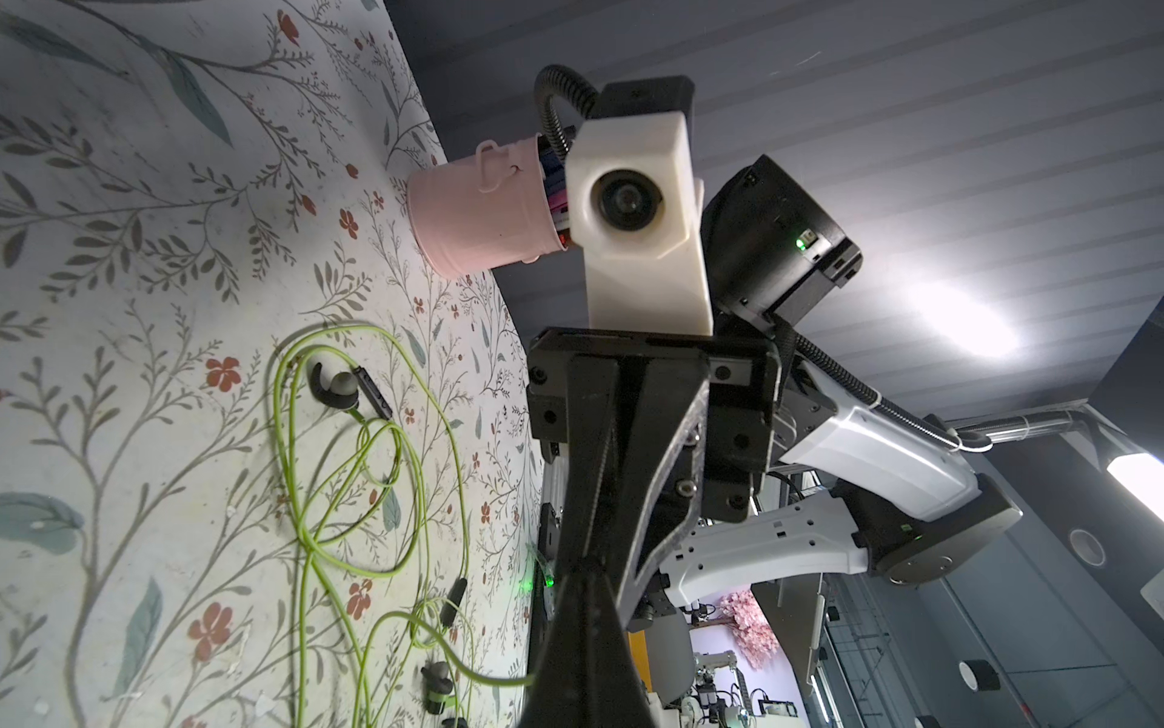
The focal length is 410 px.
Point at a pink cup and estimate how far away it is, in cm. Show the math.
Position in the image: (479, 214)
Edges: (412, 226), (545, 191)
Size in the image = sqrt((545 - 412)^2 + (226 - 191)^2) = 138 px
Physical size ≈ 11.5 cm
Depth = focal length * physical size / size in the image = 410 * 11.5 / 138 = 34.2 cm
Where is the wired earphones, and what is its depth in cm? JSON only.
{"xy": [337, 392], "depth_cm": 21.1}
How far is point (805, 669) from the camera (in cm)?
66.2
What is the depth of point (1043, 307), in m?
0.610
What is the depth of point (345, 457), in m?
0.224
